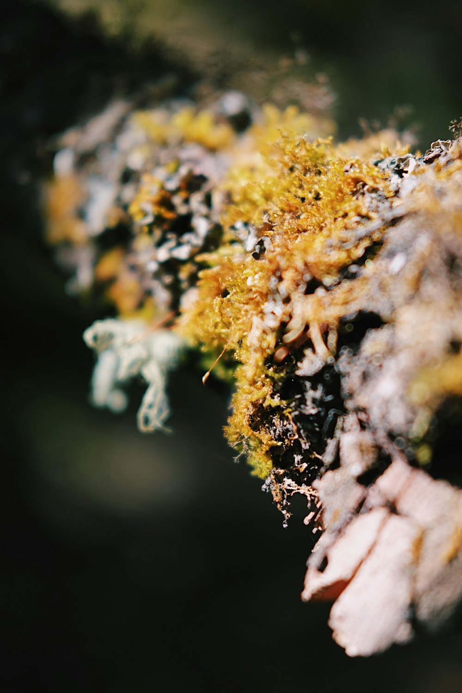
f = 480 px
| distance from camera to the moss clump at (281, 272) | 6.3 cm. |
